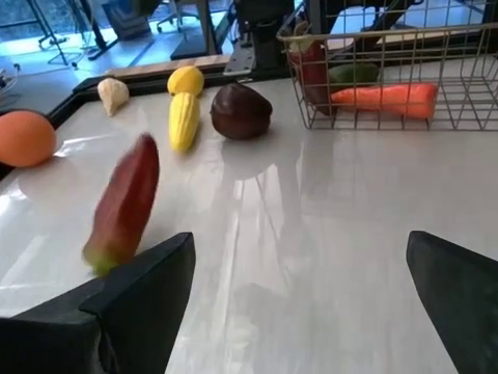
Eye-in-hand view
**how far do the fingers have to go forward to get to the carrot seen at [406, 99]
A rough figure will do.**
~31 cm

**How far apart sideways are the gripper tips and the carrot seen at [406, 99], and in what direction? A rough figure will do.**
right 15 cm

